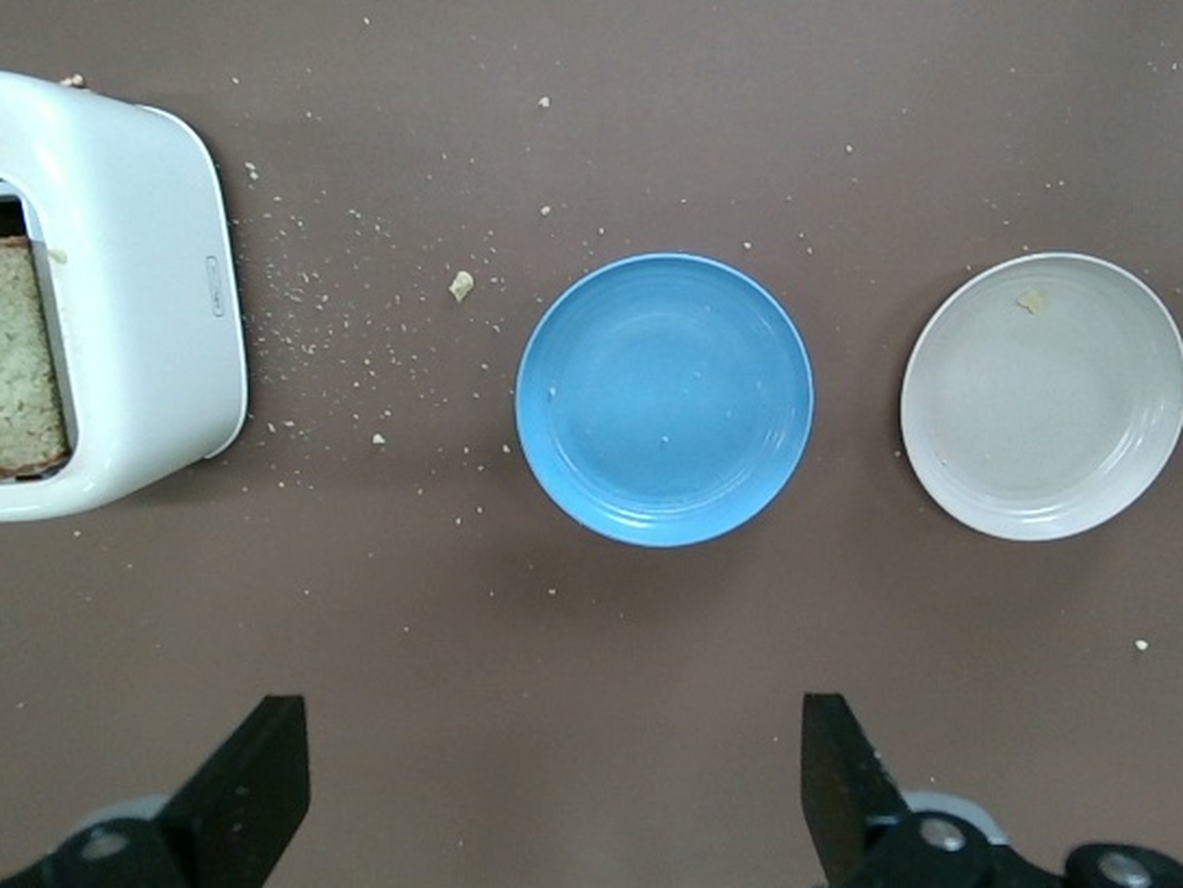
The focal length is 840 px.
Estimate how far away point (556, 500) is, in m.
0.568
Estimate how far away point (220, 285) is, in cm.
52.9
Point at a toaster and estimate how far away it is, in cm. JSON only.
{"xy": [94, 176], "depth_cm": 41.0}
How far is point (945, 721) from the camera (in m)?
0.628
